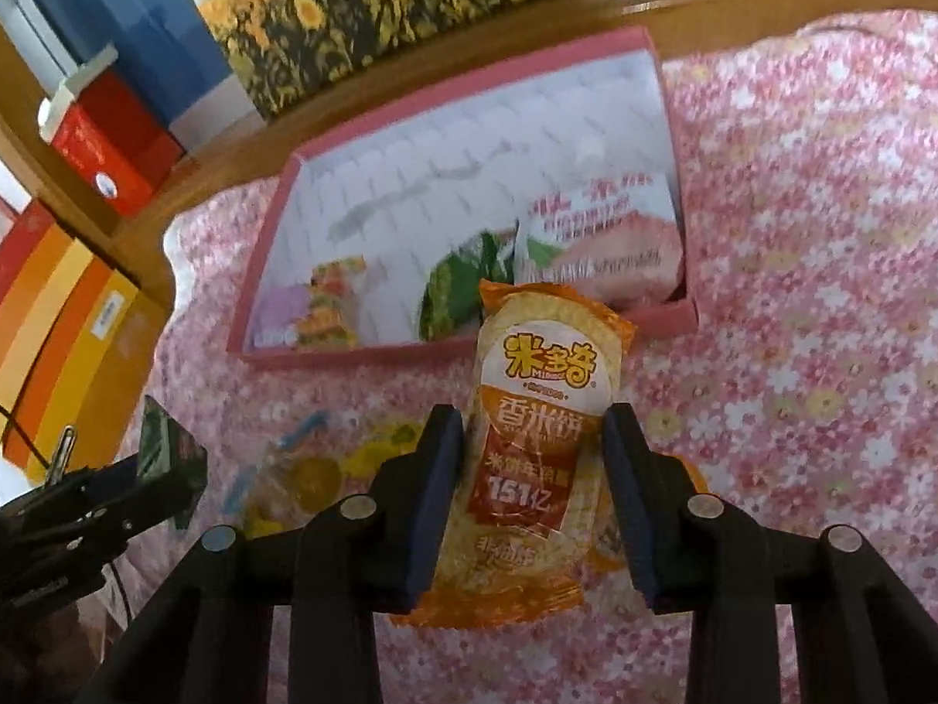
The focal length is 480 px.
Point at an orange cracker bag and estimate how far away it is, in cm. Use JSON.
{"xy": [549, 356], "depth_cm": 12.3}
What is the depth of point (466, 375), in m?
0.210
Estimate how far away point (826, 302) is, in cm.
16.4
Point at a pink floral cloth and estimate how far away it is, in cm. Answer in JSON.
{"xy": [919, 356], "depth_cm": 13.4}
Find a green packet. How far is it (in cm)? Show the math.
Pixel: (450, 300)
Endpoints: (419, 336), (512, 230)
Size in pixels = √((512 - 419)² + (336 - 230)²) = 141 px
True size ≈ 6.3 cm
Depth = focal length × true size / size in pixels = 480 × 6.3 / 141 = 21.4 cm
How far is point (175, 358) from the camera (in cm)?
32.5
